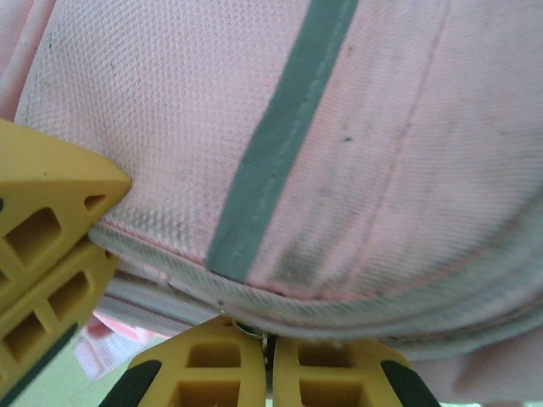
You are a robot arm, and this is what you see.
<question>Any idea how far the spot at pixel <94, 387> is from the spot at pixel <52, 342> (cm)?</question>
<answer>Around 17.0 cm.</answer>
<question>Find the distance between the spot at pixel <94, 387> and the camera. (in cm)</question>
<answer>That's 21.3 cm.</answer>
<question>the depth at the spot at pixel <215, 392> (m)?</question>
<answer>Looks like 0.059 m.</answer>
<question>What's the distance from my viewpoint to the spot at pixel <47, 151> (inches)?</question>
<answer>It's 2.8 in away.</answer>
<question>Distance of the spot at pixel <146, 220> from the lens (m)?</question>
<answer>Around 0.078 m.</answer>
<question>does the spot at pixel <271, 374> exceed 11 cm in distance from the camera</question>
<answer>no</answer>
